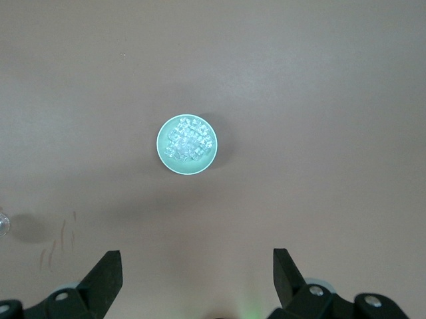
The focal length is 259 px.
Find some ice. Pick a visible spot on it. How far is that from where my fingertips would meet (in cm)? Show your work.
Where the fingertips would meet: pixel (197, 254), depth ≈ 16.4 cm
Ice: pixel (188, 141), depth ≈ 59.1 cm
Forward = object depth − fingertip depth = 59.1 − 16.4 = 42.7 cm
Right of the fingertips ≈ -5.0 cm
Down from the fingertips ≈ -10.4 cm
Straight-line distance = √(forward² + right² + down²) = √(42.7² + (-5.0)² + (-10.4)²) = 44.2 cm
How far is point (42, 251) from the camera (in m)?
0.677
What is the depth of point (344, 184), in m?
0.627
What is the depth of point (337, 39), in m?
0.568
